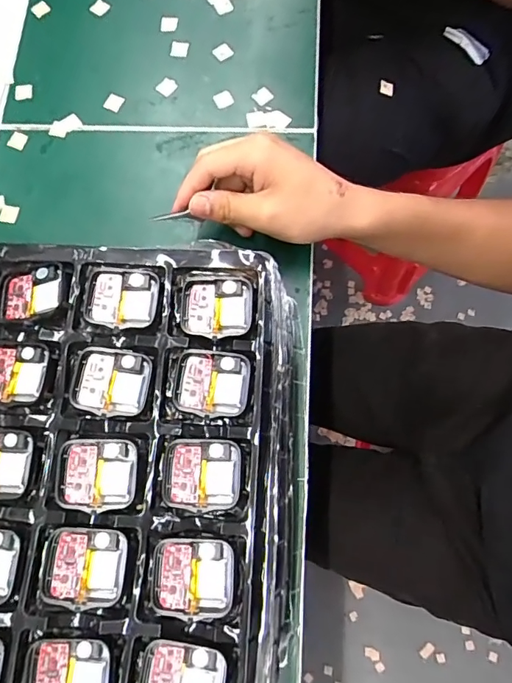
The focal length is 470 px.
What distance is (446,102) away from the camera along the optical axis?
57.8cm

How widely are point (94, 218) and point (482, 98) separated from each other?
1.649ft

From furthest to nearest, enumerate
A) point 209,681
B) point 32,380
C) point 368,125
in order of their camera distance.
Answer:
point 368,125, point 32,380, point 209,681

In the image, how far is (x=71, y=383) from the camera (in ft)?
0.88

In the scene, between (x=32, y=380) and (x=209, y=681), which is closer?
(x=209, y=681)

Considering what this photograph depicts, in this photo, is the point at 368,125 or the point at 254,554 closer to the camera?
the point at 254,554

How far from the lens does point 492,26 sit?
0.54 m

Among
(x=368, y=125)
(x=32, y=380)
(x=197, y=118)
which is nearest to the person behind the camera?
(x=32, y=380)

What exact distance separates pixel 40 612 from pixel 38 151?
383 mm

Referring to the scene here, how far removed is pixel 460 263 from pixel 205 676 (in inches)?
14.14

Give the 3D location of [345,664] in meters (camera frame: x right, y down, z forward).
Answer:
(0.175, 0.635, 0.926)

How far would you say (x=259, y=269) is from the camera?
282mm

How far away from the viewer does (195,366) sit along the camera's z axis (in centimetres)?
27.3

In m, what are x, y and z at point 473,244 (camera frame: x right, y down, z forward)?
(0.185, -0.082, 0.401)

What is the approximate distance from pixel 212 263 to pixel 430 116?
437 millimetres

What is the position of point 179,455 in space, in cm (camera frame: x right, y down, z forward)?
(-4.3, 6.3, 26.2)

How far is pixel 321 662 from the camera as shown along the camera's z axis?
0.93m

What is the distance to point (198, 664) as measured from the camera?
9.18 inches

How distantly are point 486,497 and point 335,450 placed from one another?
20.4 cm

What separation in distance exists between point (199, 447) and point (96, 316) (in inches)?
3.89

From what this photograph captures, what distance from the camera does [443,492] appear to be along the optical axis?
50.1cm

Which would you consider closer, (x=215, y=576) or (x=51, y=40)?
(x=215, y=576)

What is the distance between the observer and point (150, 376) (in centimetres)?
27.4
